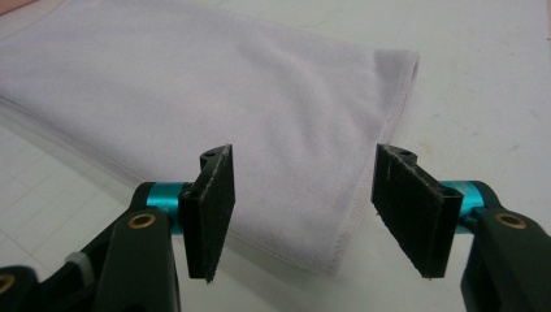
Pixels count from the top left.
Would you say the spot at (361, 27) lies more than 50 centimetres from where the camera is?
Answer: No
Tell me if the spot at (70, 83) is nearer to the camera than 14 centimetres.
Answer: No
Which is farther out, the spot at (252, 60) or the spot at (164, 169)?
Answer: The spot at (252, 60)
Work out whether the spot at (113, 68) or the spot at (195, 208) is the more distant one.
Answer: The spot at (113, 68)
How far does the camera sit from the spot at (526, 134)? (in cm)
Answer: 18.2 centimetres
